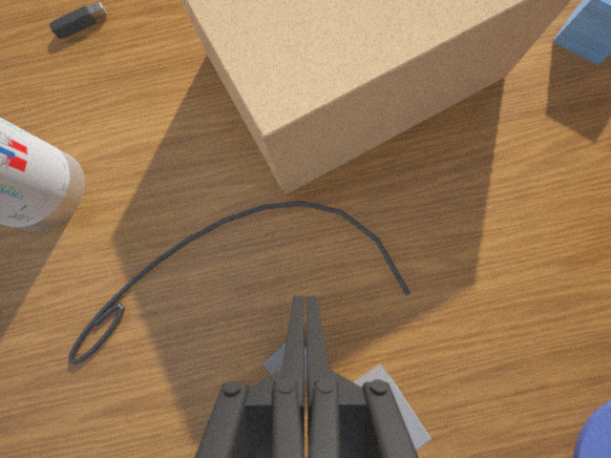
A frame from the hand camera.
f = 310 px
What's the depth of the block at (588, 31) in this frame?
a: 225 mm
b: 342 mm
c: 148 mm
d: 97 mm

a

Need depth of point (302, 45) from the camera.
a: 220 mm
b: 76 mm
c: 154 mm
d: 108 mm

c

Compute the depth of point (490, 94) in camera coordinates.
a: 239 mm
b: 382 mm
c: 149 mm
d: 612 mm

a

Which one is more in the foreground, the plug at (77, 20) or the box at (356, 68)?
a: the box
b: the plug

a

Give the depth of point (186, 430) relative to the camera.
a: 924 mm
b: 432 mm
c: 202 mm
d: 1974 mm

c

Find the distance between point (570, 327) and the camera.
a: 202 mm
b: 96 mm
c: 46 mm
d: 424 mm

a

